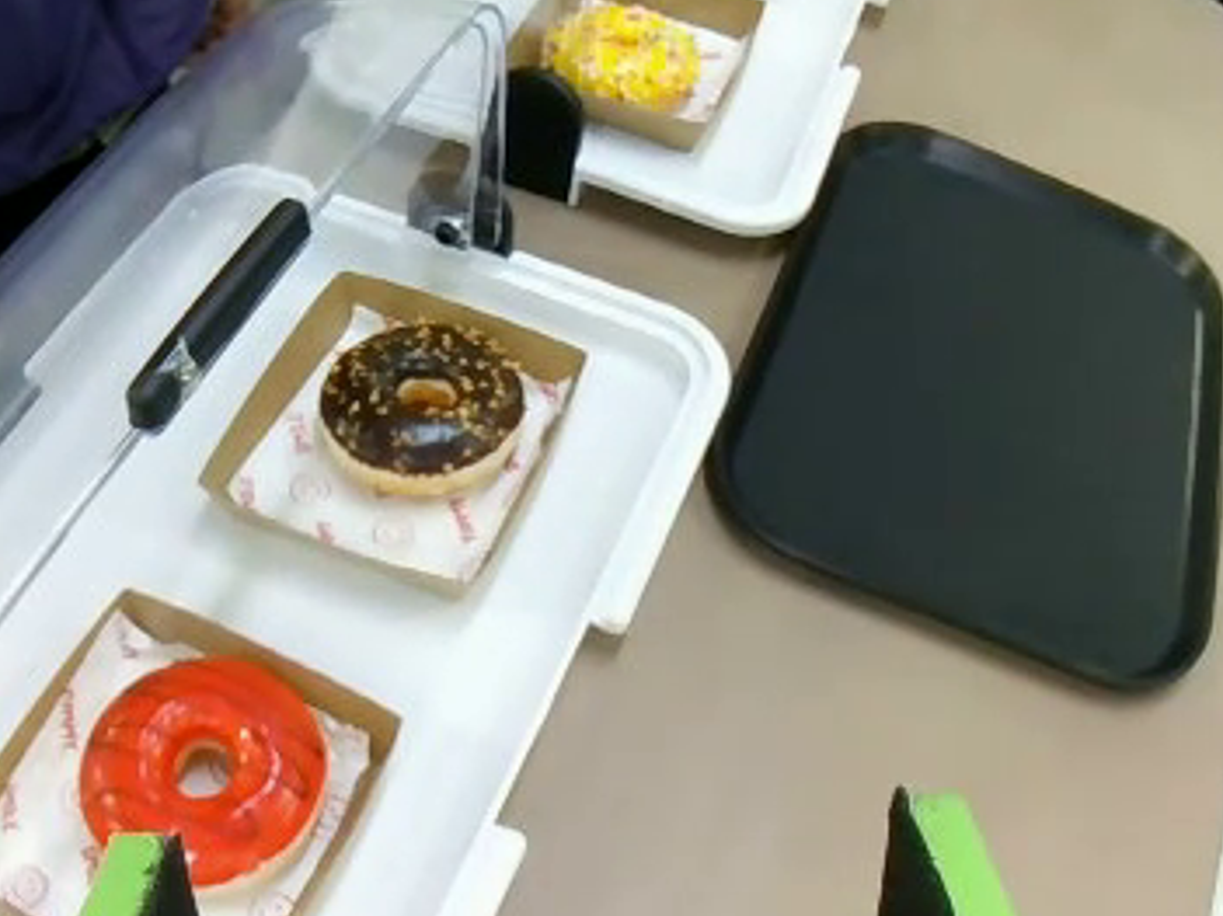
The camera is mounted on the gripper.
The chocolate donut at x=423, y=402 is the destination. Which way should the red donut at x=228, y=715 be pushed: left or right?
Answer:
Right
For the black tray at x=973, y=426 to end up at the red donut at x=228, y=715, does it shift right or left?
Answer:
Left
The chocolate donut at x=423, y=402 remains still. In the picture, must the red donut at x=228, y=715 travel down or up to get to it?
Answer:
Up
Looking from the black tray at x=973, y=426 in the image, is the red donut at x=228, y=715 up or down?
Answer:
Down
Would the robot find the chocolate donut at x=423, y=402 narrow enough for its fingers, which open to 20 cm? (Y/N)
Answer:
Y
